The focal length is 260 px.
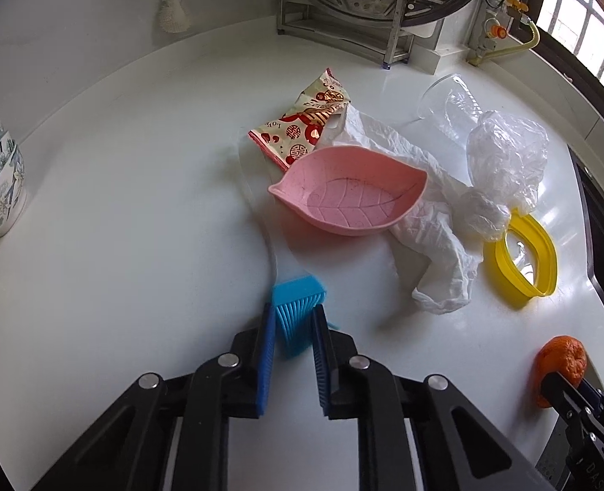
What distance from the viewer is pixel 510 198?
13.2 cm

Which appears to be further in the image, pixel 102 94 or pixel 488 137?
pixel 102 94

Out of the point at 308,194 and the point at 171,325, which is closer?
the point at 171,325

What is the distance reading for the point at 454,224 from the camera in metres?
0.15

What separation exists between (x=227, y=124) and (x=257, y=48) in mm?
221

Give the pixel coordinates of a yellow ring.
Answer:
(522,255)

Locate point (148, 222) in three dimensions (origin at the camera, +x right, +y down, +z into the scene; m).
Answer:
(-0.103, -0.016, 0.151)

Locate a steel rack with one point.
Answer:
(360, 2)

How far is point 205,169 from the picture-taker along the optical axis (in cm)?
17.5

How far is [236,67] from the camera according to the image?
0.874ft

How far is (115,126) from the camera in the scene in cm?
20.5

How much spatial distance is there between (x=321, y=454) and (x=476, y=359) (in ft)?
0.35

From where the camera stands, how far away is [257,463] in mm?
92

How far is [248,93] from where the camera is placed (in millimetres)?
230

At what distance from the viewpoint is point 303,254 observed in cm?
14.8

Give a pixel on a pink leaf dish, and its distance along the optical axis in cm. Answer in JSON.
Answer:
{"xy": [348, 199], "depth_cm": 16.3}

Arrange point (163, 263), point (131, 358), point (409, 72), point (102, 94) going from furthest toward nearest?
point (409, 72) → point (102, 94) → point (163, 263) → point (131, 358)

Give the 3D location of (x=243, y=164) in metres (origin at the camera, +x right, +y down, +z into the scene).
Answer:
(-0.043, -0.059, 0.179)

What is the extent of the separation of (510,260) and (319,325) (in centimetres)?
14.7

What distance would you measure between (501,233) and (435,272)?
62 mm
